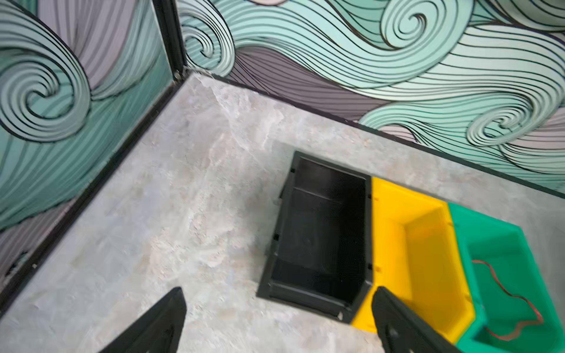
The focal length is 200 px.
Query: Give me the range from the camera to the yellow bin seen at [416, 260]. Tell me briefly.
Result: Maybe 0.307 meters.
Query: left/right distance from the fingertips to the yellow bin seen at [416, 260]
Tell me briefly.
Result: Roughly 0.218 meters right.
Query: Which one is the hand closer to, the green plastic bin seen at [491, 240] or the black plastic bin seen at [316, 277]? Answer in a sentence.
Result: It's the black plastic bin.
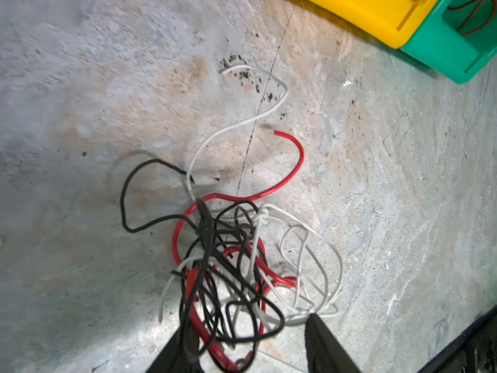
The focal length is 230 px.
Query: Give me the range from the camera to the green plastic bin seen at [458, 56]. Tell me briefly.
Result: Maybe 0.222 meters.
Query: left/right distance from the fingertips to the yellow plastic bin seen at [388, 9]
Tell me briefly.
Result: Roughly 0.105 meters right.
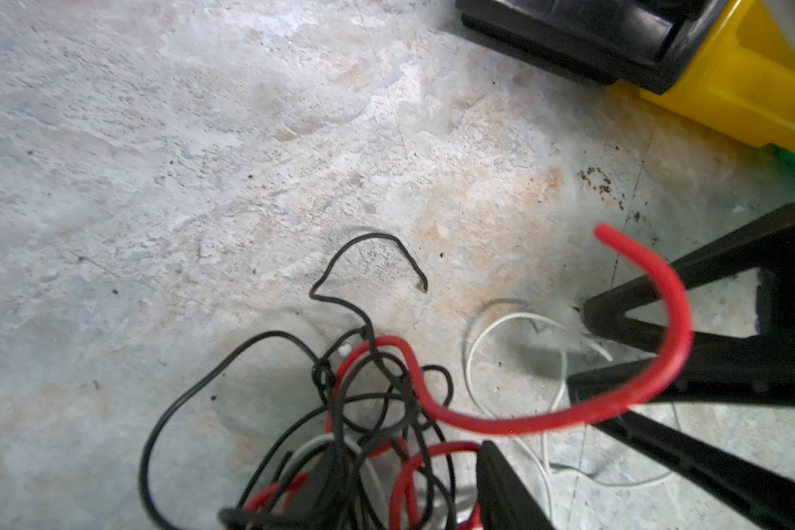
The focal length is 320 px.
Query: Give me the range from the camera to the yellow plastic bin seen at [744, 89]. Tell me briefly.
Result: Maybe 0.165 meters.
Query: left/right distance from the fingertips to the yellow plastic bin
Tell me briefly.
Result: Roughly 0.177 meters right.
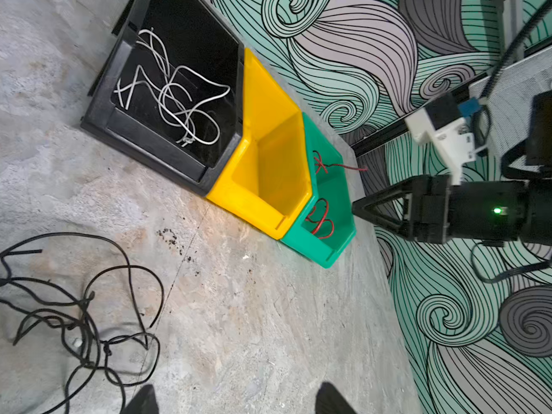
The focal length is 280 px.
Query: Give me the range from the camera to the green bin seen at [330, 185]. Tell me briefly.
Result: Maybe 0.465 meters.
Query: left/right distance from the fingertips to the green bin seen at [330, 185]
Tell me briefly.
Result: Roughly 0.161 meters right.
